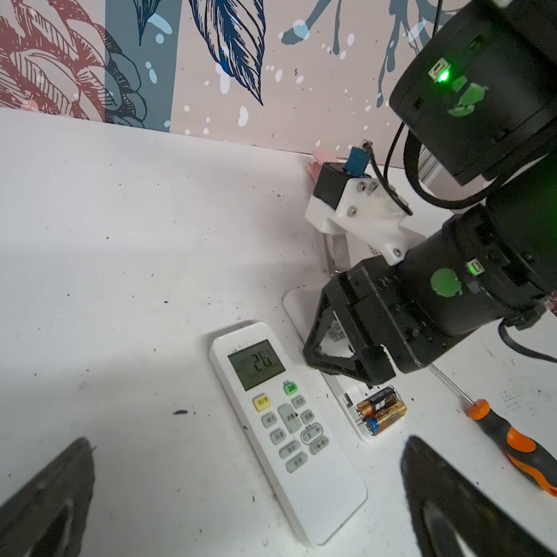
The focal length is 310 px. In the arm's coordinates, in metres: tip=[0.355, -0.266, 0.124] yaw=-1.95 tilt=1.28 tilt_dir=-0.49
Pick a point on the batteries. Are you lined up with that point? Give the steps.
Batteries: pixel (380, 410)
Where the gripper would land if lowered vertically: (173, 523)
Error right in the image: about 0.150 m
Error up in the image: about 0.070 m
Image right, in the arm's axes = (cos(yaw), sin(yaw)) = (cos(-1.95), sin(-1.95)) = (-0.370, -0.929)
Image up, in the arm's axes = (-sin(yaw), cos(yaw)) = (0.929, -0.370)
Move = error right * image right + error up * image up = 0.150 * (-0.370, -0.929) + 0.070 * (0.929, -0.370) = (0.010, -0.165) m
New position = tip + move = (0.355, -0.266) + (0.010, -0.165) = (0.365, -0.431) m
Length of the move = sqrt(0.010^2 + (-0.165)^2) = 0.165 m
Lined up (within 0.02 m)? 0.165 >= 0.02, so no
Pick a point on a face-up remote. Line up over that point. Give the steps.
Face-up remote: pixel (284, 424)
Where the gripper would land if lowered vertically: (173, 523)
Error right in the image: about 0.063 m
Error up in the image: about 0.050 m
Image right, in the arm's axes = (cos(yaw), sin(yaw)) = (cos(-1.95), sin(-1.95)) = (-0.370, -0.929)
Image up, in the arm's axes = (-sin(yaw), cos(yaw)) = (0.929, -0.370)
Move = error right * image right + error up * image up = 0.063 * (-0.370, -0.929) + 0.050 * (0.929, -0.370) = (0.023, -0.077) m
New position = tip + move = (0.355, -0.266) + (0.023, -0.077) = (0.378, -0.343) m
Length of the move = sqrt(0.023^2 + (-0.077)^2) = 0.080 m
Lined up before the move (within 0.02 m)? 0.080 >= 0.02, so no
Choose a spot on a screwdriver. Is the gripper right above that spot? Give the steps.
Screwdriver: pixel (521, 449)
Where the gripper would land if lowered vertically: (173, 523)
Error right in the image: about 0.278 m
Error up in the image: about 0.054 m
Image right, in the arm's axes = (cos(yaw), sin(yaw)) = (cos(-1.95), sin(-1.95)) = (-0.370, -0.929)
Image up, in the arm's axes = (-sin(yaw), cos(yaw)) = (0.929, -0.370)
Move = error right * image right + error up * image up = 0.278 * (-0.370, -0.929) + 0.054 * (0.929, -0.370) = (-0.053, -0.278) m
New position = tip + move = (0.355, -0.266) + (-0.053, -0.278) = (0.302, -0.544) m
Length of the move = sqrt((-0.053)^2 + (-0.278)^2) = 0.283 m
Lined up (within 0.02 m)? 0.283 >= 0.02, so no
